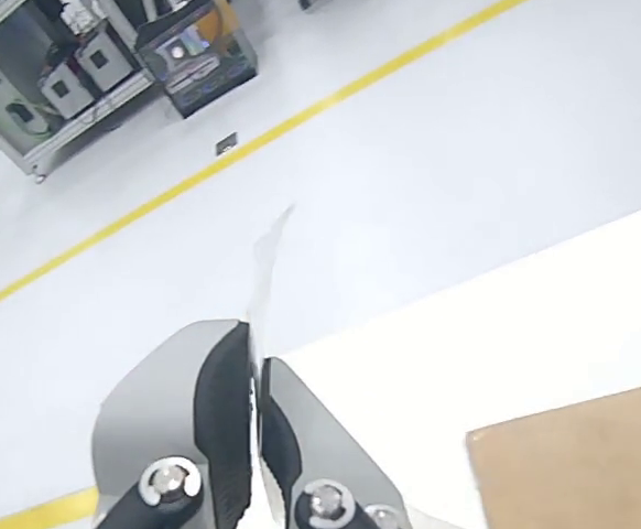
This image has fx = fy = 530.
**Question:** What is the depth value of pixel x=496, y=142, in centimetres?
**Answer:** 169 cm.

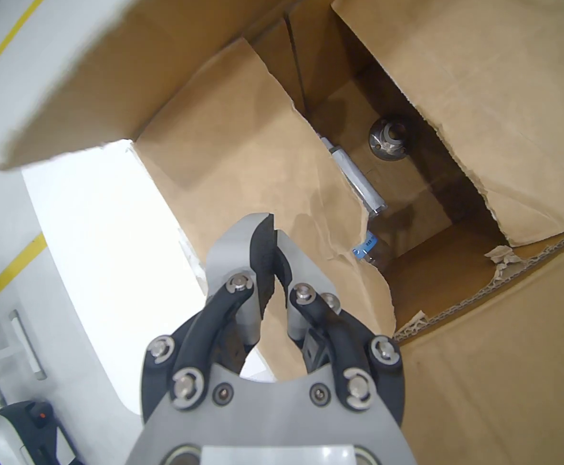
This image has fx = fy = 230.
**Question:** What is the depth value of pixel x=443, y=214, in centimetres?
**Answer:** 27 cm.

